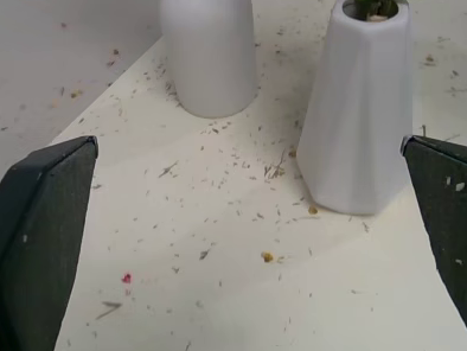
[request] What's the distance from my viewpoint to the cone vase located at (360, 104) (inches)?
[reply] about 10.1 inches
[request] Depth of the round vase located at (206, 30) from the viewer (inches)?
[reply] about 13.7 inches
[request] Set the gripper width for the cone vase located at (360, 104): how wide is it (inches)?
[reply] about 2.4 inches
